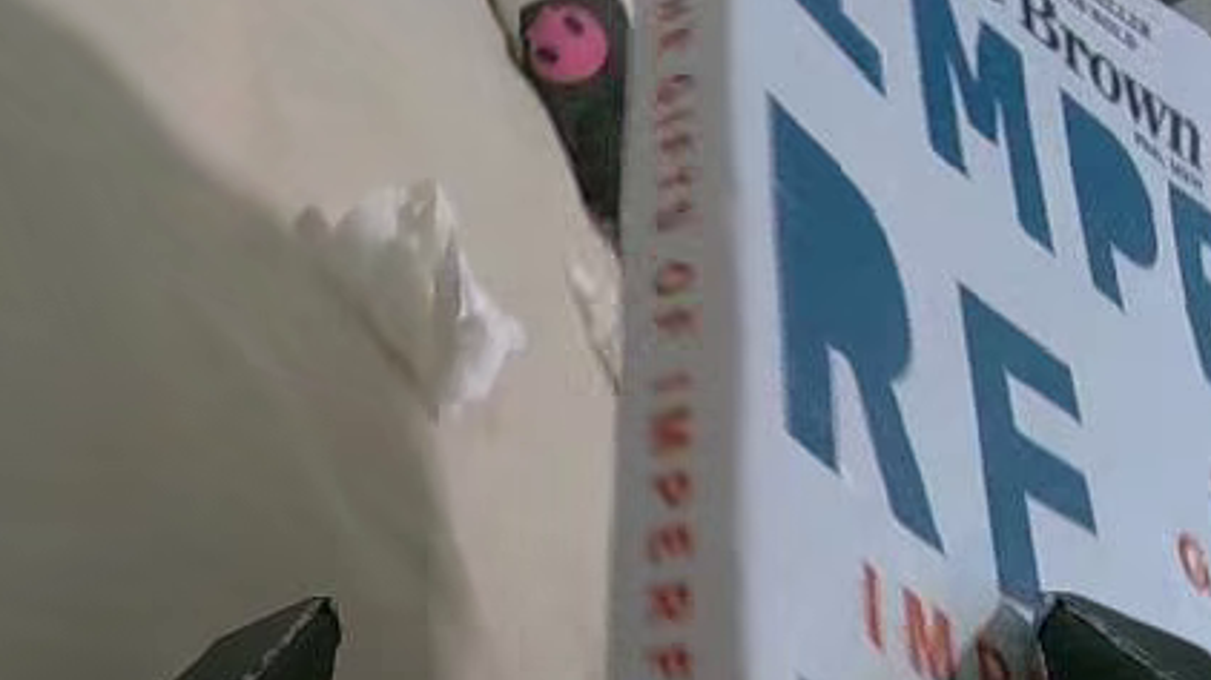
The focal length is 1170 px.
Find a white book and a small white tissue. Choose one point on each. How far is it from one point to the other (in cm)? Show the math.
White book: at (957, 322), depth ≈ 12.7 cm
Small white tissue: at (394, 251), depth ≈ 26.5 cm
Difference across the image ≈ 8.5 cm
Depth difference = 26.5 - 12.7 = 13.8 cm
Total distance = √(difference across the image² + depth difference²) = √(8.5² + 13.8²) = 16.2 cm
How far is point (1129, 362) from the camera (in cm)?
15.3
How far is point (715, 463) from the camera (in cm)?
8.3
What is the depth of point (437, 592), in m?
0.22
